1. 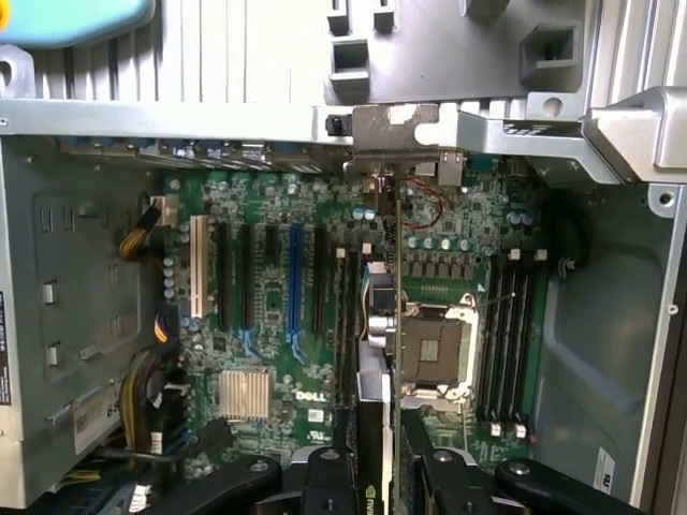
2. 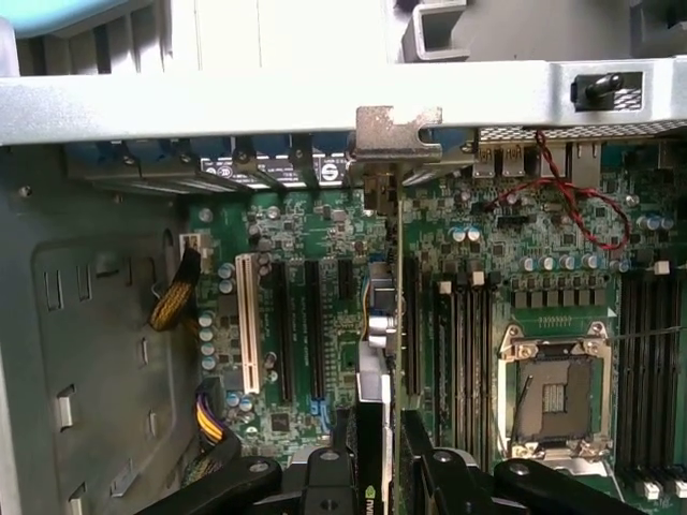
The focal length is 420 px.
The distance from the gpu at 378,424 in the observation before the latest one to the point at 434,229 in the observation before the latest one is 242 mm.
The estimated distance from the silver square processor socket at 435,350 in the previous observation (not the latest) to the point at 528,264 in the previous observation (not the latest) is 102 mm.
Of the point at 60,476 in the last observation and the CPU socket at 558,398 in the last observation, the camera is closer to the point at 60,476 in the last observation.
